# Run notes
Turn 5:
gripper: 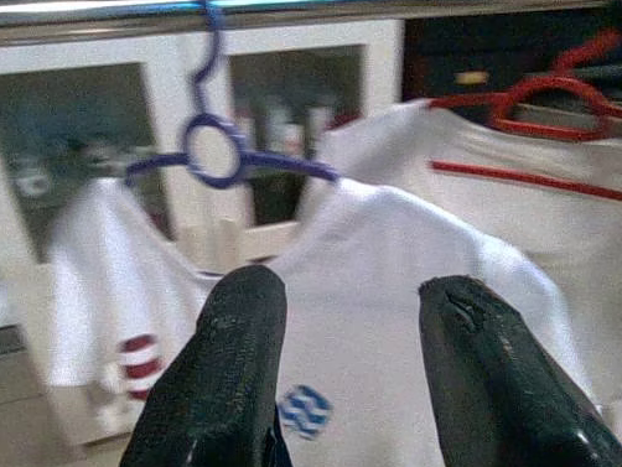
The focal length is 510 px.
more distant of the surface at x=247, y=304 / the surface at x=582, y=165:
surface at x=582, y=165
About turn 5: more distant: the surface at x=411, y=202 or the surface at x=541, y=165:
surface at x=541, y=165
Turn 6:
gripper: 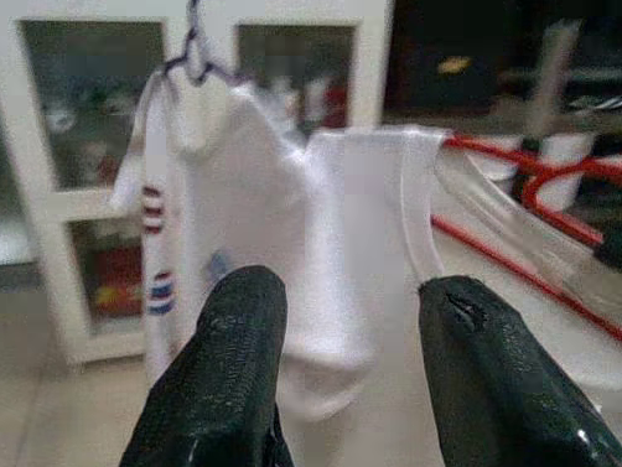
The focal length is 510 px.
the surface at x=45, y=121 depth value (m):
0.88
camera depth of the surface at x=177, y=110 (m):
0.43
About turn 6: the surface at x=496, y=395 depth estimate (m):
0.07
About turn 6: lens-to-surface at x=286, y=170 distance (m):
0.34
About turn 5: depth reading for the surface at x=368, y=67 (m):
0.85
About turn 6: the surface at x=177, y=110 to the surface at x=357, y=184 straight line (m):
0.19
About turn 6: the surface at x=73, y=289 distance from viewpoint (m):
1.02
